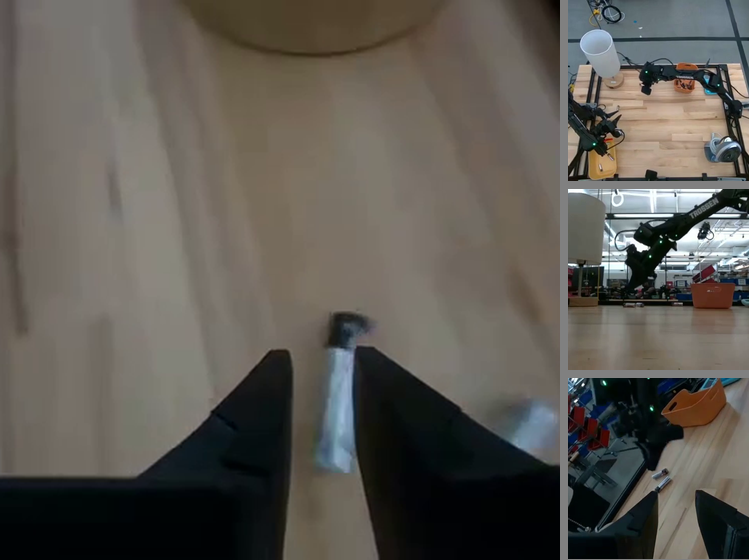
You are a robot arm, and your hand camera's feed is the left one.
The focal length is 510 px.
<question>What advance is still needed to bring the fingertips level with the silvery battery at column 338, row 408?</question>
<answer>38 millimetres</answer>
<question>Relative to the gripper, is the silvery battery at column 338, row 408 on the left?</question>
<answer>no</answer>
